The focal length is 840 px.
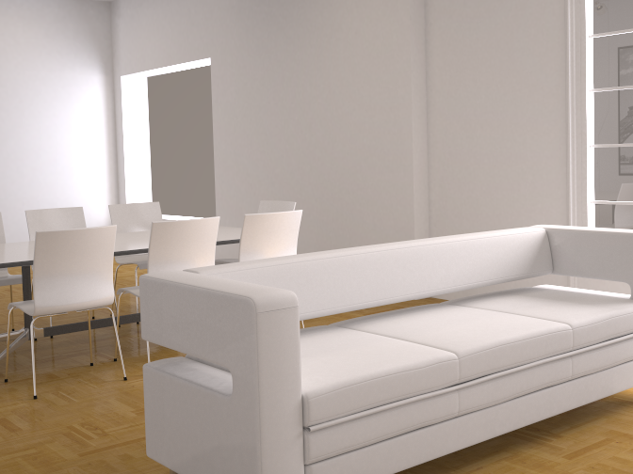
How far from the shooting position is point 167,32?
1031cm

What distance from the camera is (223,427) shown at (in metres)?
2.85

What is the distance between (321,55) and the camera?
8.04m

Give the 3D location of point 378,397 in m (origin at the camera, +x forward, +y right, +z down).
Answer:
(2.99, 0.22, 0.57)

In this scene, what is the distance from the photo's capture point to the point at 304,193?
27.7 feet

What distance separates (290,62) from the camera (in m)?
8.43

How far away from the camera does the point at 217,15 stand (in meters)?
9.41

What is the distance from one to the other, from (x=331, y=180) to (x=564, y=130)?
2.54 meters

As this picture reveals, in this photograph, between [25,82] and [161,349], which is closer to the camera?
[161,349]

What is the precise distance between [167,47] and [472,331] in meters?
7.74

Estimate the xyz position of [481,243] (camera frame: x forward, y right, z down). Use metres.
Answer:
(4.31, 0.85, 0.03)

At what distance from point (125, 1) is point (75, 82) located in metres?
1.29

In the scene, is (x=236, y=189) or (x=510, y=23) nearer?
(x=510, y=23)

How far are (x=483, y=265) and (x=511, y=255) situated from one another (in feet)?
0.76

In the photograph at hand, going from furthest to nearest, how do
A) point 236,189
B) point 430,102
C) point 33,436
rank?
point 236,189 → point 430,102 → point 33,436

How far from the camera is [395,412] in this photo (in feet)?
10.0

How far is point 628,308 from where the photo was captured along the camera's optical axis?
403 centimetres

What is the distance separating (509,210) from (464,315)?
297cm

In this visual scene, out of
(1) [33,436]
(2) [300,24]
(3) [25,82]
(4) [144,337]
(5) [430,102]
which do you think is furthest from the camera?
(3) [25,82]

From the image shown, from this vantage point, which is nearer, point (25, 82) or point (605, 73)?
point (605, 73)

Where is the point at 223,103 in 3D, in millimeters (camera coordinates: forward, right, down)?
(9446, -1057, -1519)

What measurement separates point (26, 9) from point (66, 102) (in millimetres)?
1284

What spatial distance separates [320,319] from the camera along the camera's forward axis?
6.60m
